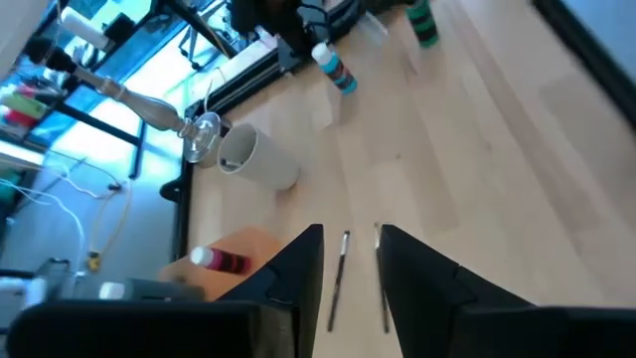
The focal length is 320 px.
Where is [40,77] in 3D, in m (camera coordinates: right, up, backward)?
(-1.825, 0.683, -2.068)

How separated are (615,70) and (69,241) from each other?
13.059 feet

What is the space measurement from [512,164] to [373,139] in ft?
0.65

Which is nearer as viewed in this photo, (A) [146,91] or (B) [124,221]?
(B) [124,221]

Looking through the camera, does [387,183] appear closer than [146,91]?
Yes

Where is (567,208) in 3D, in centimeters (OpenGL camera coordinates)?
(26.3, -2.8, -33.9)

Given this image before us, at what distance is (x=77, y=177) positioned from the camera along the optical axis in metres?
3.60

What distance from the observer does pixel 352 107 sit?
1.832 ft

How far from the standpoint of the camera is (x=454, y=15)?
1.678ft

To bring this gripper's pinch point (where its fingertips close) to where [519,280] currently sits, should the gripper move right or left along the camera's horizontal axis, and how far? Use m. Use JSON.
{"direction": "right", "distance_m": 0.201}

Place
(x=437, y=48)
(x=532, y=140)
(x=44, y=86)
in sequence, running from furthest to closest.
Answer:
(x=44, y=86), (x=437, y=48), (x=532, y=140)

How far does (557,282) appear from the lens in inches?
12.64

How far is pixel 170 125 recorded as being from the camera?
65.7 cm

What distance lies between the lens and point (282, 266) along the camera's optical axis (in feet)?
0.24

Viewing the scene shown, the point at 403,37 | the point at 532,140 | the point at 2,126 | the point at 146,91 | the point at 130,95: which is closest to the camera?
the point at 532,140

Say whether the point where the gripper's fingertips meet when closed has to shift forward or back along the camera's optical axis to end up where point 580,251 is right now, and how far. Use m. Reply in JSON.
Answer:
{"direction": "forward", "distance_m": 0.211}

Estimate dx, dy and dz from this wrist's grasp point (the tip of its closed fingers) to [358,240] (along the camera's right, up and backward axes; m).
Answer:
(0.043, -0.064, -0.351)

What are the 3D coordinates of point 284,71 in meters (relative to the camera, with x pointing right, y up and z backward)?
(-0.076, 0.232, -0.671)

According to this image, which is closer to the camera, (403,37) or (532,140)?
(532,140)

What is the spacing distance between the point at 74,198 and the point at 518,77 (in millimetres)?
4209

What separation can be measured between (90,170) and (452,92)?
158.03 inches

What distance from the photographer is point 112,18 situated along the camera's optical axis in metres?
1.75

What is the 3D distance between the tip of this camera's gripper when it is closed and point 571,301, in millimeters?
324

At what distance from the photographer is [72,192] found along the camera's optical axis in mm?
3535

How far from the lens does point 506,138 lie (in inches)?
15.71

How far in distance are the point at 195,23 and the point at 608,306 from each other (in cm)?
239.3

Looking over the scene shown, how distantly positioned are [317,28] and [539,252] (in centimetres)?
53.9
